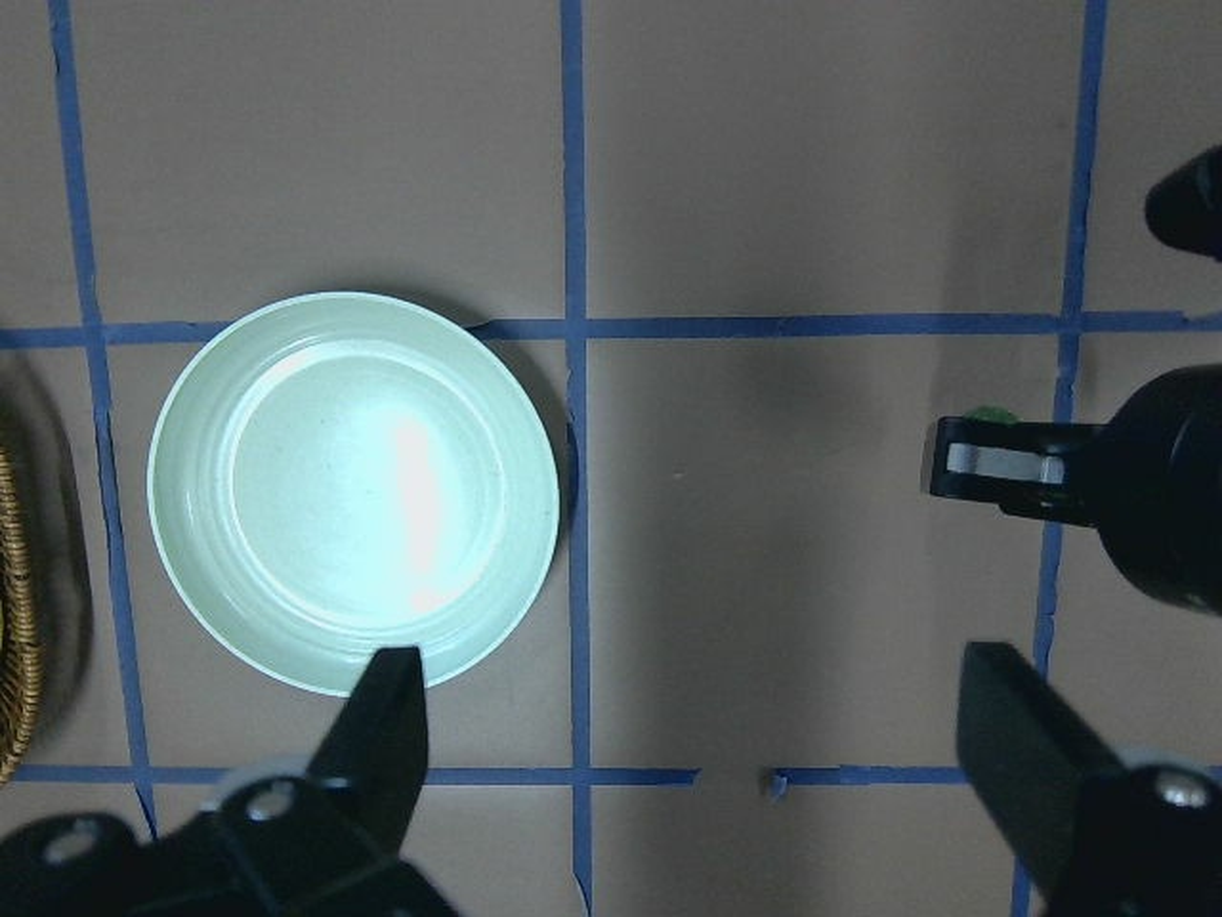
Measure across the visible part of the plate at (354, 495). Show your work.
True span: about 19.4 cm
Edge pixels: (152, 516), (553, 466)
Span in the image = sqrt((553 - 152)^2 + (516 - 466)^2) = 404 px
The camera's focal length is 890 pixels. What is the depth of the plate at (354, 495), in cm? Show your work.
Distance from the camera = focal length * true span / span in the image = 890 * 19.4 / 404 = 42.7 cm
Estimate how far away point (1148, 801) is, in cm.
9.7
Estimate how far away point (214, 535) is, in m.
0.44
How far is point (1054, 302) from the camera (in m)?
0.43
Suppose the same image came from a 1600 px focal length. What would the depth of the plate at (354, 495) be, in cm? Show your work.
Distance from the camera = focal length * true span / span in the image = 1600 * 19.4 / 404 = 76.8 cm
